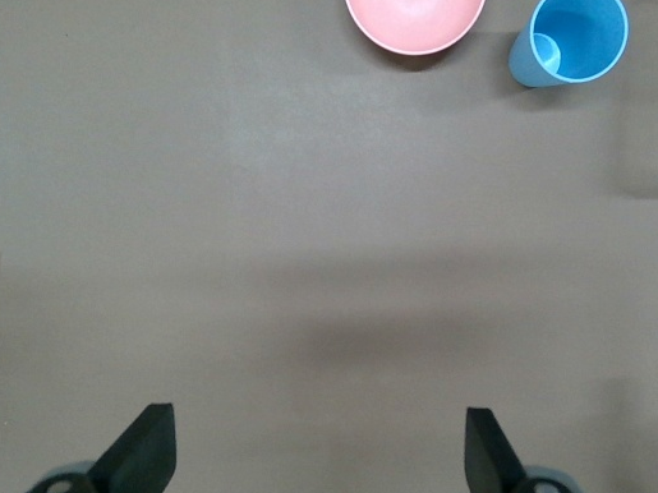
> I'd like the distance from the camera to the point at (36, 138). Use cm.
54.7cm
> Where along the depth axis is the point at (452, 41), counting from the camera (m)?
0.457m
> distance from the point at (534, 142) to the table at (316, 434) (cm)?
41.0cm
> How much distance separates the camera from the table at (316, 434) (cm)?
57.7cm
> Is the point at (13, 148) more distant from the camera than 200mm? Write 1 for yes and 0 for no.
1
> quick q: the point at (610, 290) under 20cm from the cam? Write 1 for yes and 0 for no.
0
